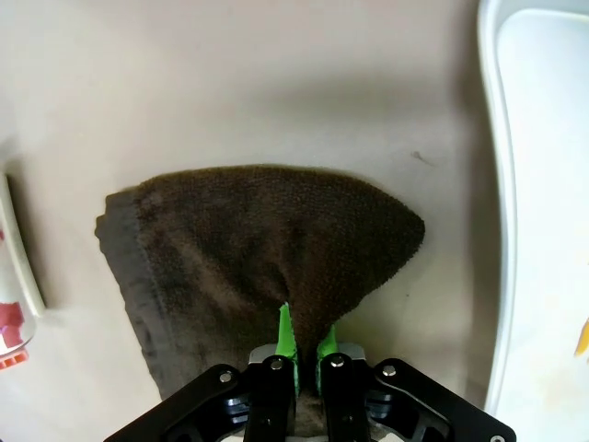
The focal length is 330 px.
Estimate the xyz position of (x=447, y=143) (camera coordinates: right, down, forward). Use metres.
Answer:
(0.065, -0.036, 0.129)

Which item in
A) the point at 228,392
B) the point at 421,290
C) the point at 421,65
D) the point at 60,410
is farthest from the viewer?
the point at 60,410

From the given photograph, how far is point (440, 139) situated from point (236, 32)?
10.0cm

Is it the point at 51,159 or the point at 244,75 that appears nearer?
the point at 244,75

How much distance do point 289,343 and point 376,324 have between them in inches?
2.35

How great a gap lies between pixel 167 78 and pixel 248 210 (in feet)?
0.246

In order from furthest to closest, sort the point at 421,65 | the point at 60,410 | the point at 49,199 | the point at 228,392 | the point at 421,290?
the point at 60,410 > the point at 49,199 > the point at 421,290 > the point at 421,65 > the point at 228,392

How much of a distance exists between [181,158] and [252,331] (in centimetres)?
8.7

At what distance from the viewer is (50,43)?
14.3 cm

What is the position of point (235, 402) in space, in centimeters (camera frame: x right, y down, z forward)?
(-1.7, 5.1, 8.7)

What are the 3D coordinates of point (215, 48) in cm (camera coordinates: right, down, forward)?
(-3.5, -8.1, 13.4)

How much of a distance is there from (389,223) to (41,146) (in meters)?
0.203

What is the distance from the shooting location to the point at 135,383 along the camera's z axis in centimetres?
19.9

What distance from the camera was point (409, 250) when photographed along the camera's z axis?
5.35 inches

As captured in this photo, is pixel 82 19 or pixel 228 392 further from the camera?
pixel 82 19

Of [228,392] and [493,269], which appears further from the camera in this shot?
[493,269]

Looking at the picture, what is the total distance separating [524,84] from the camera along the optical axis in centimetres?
11.2

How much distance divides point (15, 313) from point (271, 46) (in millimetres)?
217

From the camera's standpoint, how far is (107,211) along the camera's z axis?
0.157m

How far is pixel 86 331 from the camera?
0.638 feet

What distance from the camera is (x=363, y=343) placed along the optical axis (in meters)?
0.160

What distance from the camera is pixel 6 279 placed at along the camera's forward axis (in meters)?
0.155

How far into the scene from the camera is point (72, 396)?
0.225m
